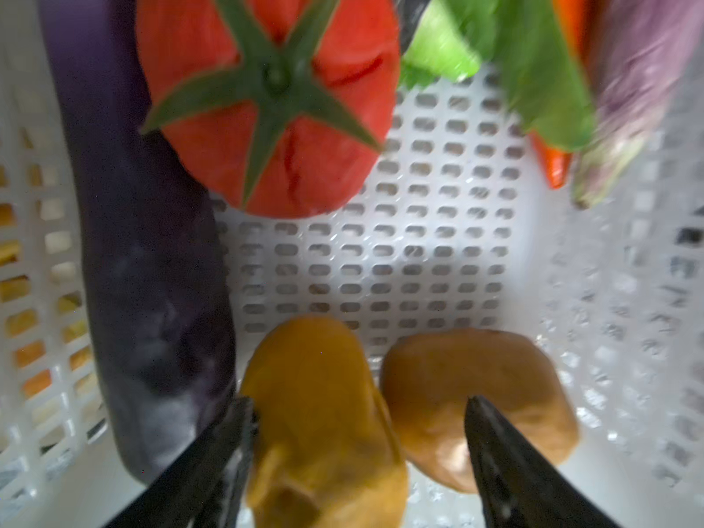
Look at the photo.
> Measured from the gripper's fingertips, which is farther: the white basket at (638, 287) or the red tomato at (318, 169)?
The white basket.
> From the purple eggplant at (156, 294) to the red tomato at (318, 169): what is the 3D move in camera-relative left/right, up/down and forward/back?
2.2 inches right, 1.3 inches up and 0.9 inches back.
> Could you check if the yellow vegetable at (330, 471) is to the left or right of the purple eggplant in this image?
Right.
> How does the white basket at (638, 287) compare with the yellow vegetable in distance from the camera? Answer farther or closer.
Farther.
> To get to the yellow vegetable, what vertical direction in the photo does the white basket at (638, 287) need to move in?
Down.
